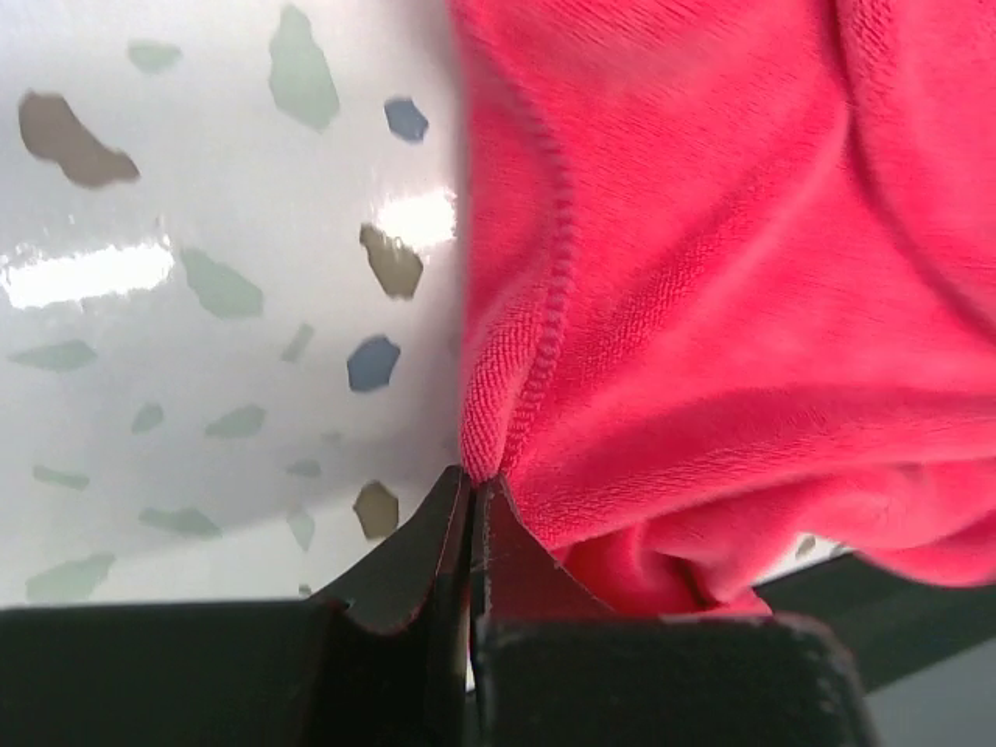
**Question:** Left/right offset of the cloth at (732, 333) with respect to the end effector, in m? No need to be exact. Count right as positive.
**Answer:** 0.07

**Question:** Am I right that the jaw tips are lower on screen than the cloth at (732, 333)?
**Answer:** yes

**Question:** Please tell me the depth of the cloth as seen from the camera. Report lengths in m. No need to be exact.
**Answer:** 0.17

